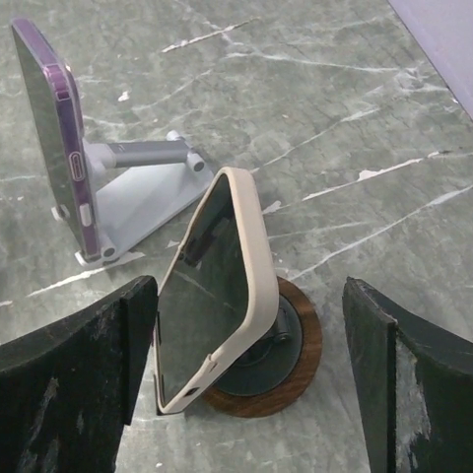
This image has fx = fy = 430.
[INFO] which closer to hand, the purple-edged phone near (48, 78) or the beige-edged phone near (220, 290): the beige-edged phone
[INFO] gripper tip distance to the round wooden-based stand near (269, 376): 13.1 cm
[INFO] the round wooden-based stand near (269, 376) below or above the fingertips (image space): below
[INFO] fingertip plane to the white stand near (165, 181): 17.7 cm
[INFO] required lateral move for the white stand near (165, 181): left
